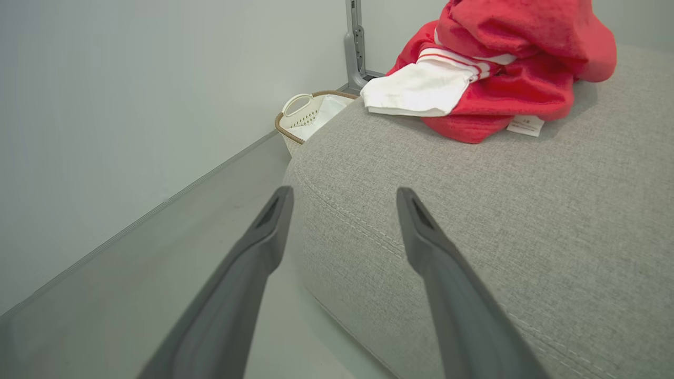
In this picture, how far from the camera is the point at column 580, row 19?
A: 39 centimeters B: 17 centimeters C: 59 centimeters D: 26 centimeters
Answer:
B
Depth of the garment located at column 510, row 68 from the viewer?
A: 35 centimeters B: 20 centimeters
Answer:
B
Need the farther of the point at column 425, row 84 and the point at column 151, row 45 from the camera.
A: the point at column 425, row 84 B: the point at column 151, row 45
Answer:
B
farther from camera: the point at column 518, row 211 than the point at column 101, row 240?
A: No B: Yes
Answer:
A
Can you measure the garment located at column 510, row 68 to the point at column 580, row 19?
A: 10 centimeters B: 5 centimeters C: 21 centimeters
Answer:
B
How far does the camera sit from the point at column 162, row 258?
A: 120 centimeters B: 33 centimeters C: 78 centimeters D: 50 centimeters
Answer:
D
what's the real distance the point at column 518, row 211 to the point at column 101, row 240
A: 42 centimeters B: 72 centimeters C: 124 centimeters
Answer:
B
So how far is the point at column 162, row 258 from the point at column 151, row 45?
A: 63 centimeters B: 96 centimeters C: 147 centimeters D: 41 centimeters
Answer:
D
